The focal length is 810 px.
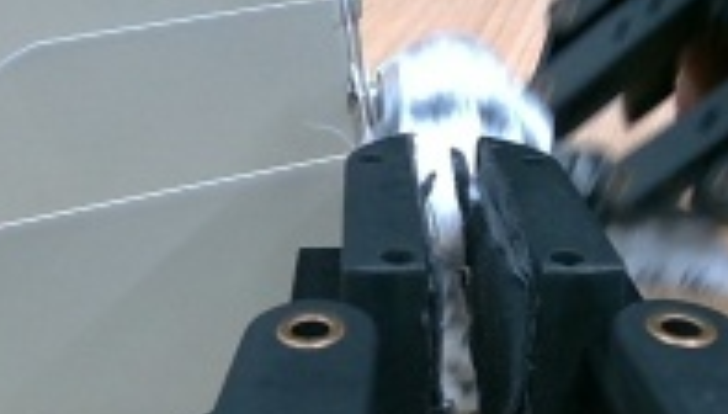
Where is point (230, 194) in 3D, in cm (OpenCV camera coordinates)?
(-2.2, -0.2, 13.5)

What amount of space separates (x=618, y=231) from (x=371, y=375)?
12.7 centimetres

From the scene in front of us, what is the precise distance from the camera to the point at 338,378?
0.225ft

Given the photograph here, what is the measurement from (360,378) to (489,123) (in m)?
0.096

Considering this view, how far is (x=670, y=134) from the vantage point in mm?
173

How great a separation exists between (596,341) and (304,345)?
31mm

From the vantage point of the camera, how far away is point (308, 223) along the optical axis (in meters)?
0.138

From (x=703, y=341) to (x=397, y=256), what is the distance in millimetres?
31

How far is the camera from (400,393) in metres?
0.083

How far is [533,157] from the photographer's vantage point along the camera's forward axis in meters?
0.112

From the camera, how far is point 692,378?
0.220 feet

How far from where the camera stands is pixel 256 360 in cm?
7.1

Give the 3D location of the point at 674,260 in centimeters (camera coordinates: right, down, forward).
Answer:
(7.3, 1.3, 18.6)

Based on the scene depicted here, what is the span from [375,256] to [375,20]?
17.08 inches

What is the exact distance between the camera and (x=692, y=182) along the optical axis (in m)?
0.174

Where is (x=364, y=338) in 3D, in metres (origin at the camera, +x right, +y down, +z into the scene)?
(0.000, 0.012, 0.074)

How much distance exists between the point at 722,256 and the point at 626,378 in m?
0.130

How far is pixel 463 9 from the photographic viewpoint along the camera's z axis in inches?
19.65
